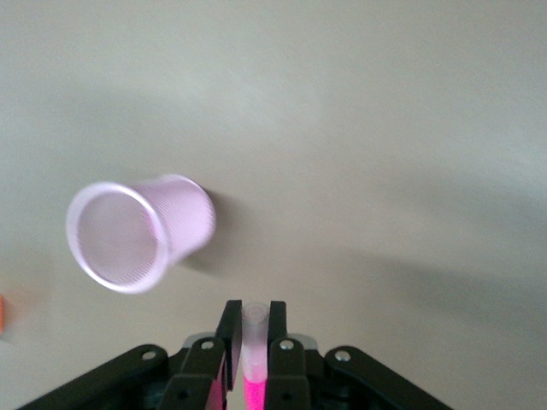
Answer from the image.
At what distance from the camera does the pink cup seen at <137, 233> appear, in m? 0.344 m.
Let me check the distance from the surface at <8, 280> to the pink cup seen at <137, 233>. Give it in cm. 24.3 cm.
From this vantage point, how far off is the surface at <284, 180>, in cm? 32.2 cm.
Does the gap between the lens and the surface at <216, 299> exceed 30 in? No.
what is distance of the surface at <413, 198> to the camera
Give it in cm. 29.8 cm.
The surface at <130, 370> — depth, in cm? 10.2 cm.
